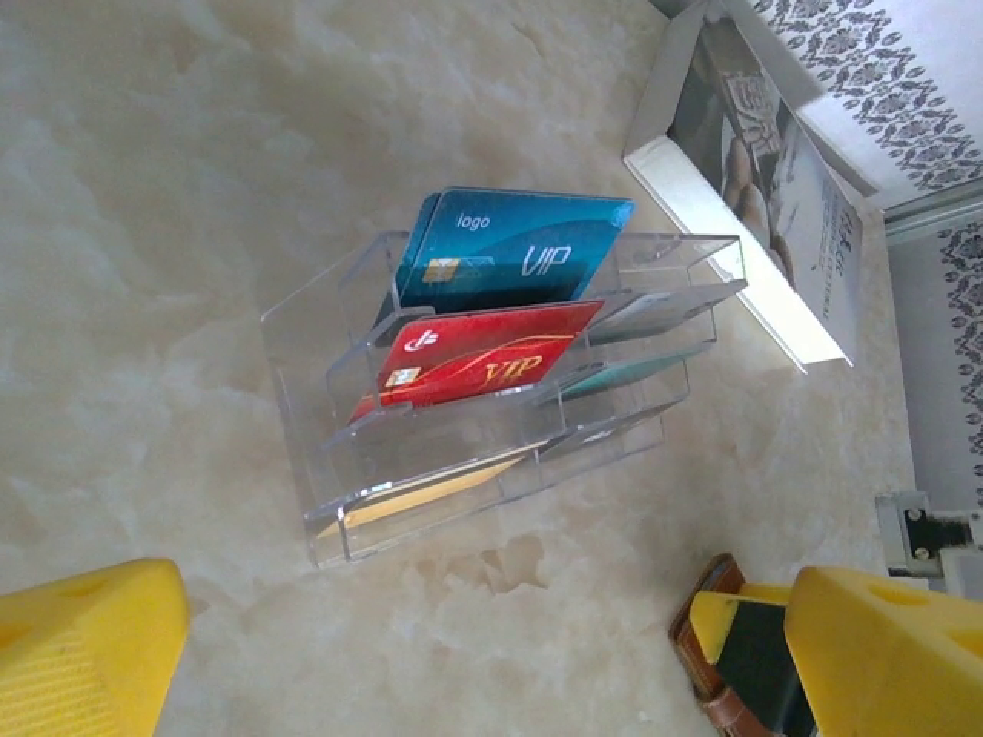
Q: Are the gripper fingertips closer than 5 centimetres to the thin credit card located at (455, 356)? Reply YES or NO.
A: NO
Q: Give the distance from the end effector fingertips to the brown leather located at (728, 714). Measure in centimeters. Roughly is fine. Write numbers in words.
A: Thirty-four centimetres
